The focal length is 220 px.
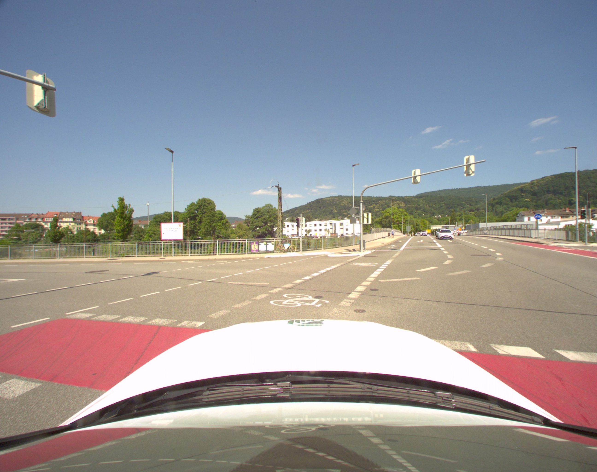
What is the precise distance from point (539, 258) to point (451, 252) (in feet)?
14.4

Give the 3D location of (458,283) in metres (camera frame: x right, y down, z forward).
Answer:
(4.40, 1.36, 6.30)

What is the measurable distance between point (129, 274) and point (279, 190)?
21274 millimetres

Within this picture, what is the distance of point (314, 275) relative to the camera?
27.3ft

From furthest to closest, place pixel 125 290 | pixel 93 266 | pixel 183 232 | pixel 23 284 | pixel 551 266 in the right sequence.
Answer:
pixel 183 232
pixel 93 266
pixel 551 266
pixel 23 284
pixel 125 290

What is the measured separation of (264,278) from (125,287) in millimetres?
4433

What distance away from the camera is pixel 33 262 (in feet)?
58.9

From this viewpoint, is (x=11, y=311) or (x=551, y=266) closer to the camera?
(x=11, y=311)

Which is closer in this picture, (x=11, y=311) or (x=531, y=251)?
(x=11, y=311)

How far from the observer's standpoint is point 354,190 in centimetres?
2579

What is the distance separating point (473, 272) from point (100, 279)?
47.0 ft

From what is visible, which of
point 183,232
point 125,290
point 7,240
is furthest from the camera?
point 7,240

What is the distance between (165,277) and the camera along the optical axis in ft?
28.8

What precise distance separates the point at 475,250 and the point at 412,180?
6781 mm

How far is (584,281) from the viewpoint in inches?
244

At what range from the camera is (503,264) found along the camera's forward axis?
32.1ft

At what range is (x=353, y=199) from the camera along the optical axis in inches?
1012

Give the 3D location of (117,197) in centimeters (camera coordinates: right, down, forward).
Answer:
(-1717, -338, 2070)

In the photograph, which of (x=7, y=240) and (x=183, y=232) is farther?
(x=7, y=240)

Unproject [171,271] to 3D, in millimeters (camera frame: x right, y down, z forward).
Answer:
(-6159, 1712, 10471)

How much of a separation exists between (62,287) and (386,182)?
18306mm

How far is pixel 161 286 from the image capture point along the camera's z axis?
722 centimetres

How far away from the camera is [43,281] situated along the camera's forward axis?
29.7 ft
